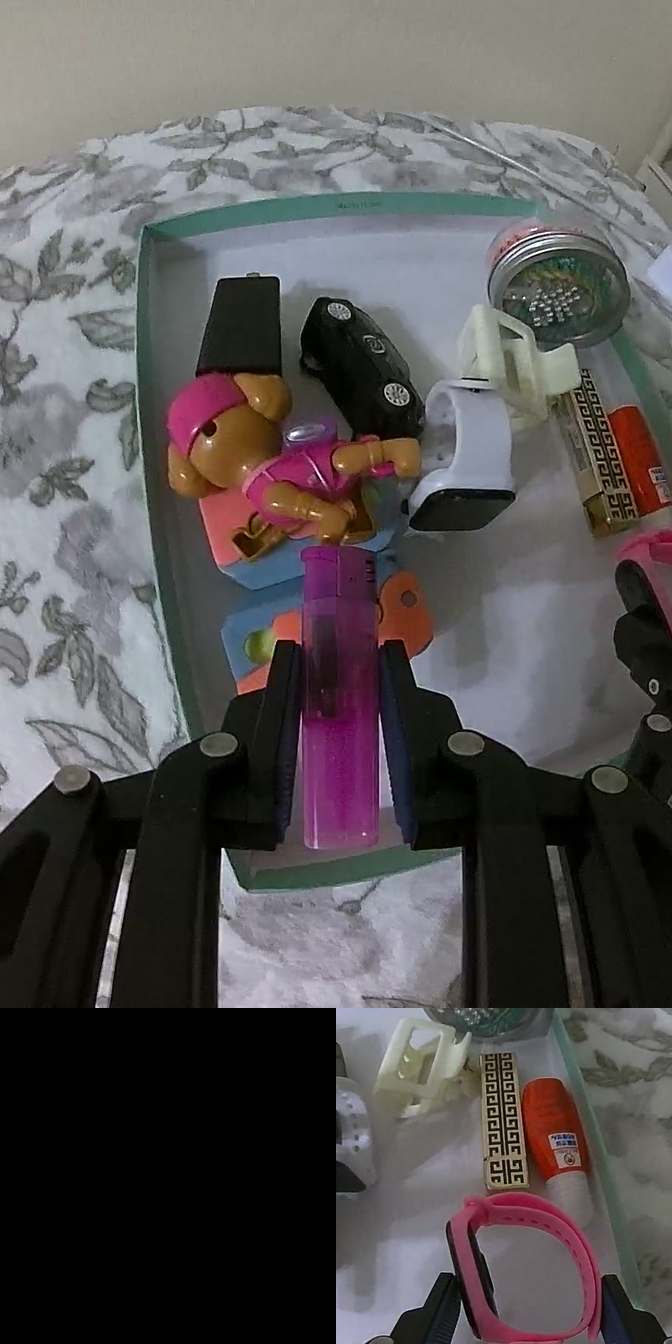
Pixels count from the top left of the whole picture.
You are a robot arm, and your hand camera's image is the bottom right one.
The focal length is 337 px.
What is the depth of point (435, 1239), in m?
0.159
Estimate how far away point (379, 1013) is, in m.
0.202
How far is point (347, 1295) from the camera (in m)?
0.149
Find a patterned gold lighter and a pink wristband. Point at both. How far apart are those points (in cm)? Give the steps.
Patterned gold lighter: pixel (505, 1119), depth ≈ 16.1 cm
Pink wristband: pixel (524, 1278), depth ≈ 15.5 cm
Gap across the image ≈ 7.6 cm
Depth gap = 16.1 - 15.5 = 0.6 cm
Total distance = sqrt(gap across the image^2 + depth gap^2) = sqrt(7.6^2 + 0.6^2) = 7.6 cm
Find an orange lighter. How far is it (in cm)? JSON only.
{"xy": [557, 1141], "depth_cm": 15.3}
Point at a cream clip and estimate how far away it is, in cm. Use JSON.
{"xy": [418, 1070], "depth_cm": 15.9}
